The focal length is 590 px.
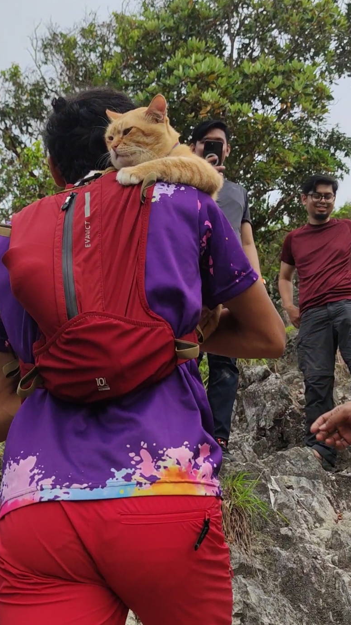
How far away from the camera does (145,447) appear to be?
1.17 m

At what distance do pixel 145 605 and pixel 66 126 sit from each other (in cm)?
129

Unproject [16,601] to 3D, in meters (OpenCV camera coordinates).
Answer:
(-0.32, 0.58, 1.16)

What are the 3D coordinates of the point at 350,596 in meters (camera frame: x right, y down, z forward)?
(0.92, 1.50, 3.05)

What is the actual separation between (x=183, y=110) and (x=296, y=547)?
662cm

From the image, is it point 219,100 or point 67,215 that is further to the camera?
point 219,100

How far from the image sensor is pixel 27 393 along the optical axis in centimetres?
129

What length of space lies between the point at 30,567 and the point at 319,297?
168 inches

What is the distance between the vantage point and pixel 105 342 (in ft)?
3.83

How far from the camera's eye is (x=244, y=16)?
963 centimetres

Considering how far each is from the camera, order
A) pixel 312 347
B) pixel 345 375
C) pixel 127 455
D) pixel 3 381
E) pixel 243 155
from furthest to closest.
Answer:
pixel 243 155
pixel 345 375
pixel 312 347
pixel 3 381
pixel 127 455

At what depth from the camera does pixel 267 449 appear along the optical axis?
223 inches

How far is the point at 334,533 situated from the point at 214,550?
2.87 meters

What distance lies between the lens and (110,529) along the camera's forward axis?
1110 mm

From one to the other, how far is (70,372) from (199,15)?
949cm

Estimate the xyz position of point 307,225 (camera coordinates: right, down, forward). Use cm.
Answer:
(122, -81, 545)

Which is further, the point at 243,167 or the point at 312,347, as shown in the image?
the point at 243,167

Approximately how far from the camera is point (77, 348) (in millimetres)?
1180

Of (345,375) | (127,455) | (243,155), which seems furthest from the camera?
(243,155)

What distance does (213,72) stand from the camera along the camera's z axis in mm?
8217

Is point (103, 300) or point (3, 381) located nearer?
point (103, 300)

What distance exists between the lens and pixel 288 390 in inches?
237

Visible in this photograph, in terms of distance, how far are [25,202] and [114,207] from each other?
785 cm
